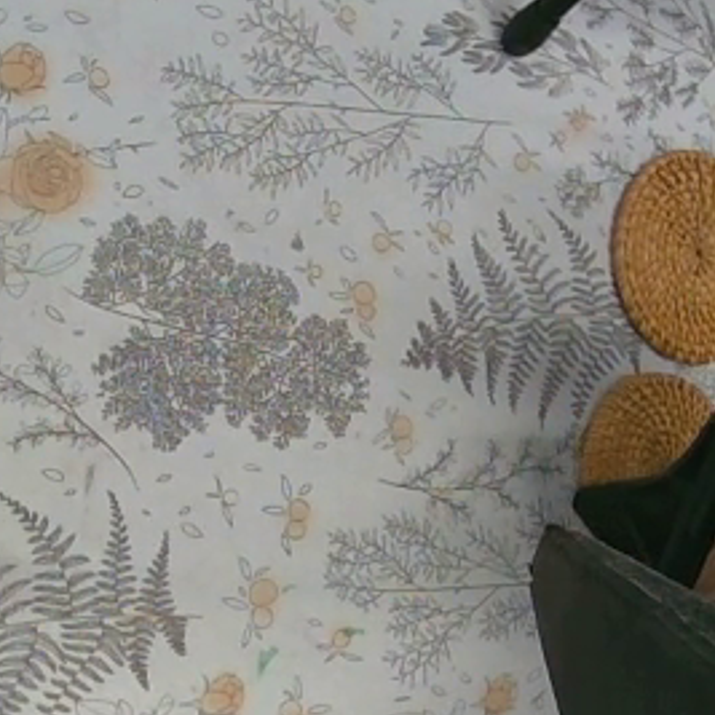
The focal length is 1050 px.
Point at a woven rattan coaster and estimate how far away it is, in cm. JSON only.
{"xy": [692, 228], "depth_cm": 52.6}
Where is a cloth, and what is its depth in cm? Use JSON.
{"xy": [41, 167], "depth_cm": 38.7}
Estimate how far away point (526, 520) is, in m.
0.485
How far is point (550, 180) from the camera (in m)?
0.491
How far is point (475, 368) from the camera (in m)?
0.472
